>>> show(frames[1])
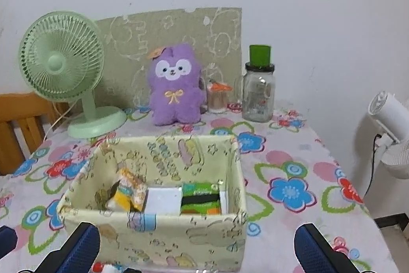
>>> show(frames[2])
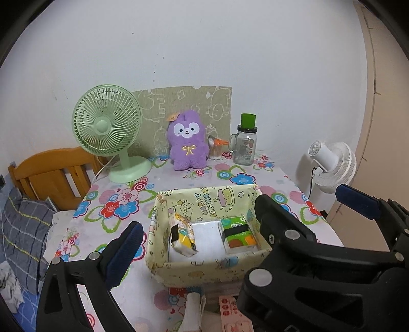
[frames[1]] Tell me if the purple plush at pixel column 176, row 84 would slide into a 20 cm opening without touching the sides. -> Yes
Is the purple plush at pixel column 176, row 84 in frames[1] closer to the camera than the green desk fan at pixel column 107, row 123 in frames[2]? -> No
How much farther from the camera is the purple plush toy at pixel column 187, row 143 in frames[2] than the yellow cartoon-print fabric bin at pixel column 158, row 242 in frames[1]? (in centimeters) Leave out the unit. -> 28.5
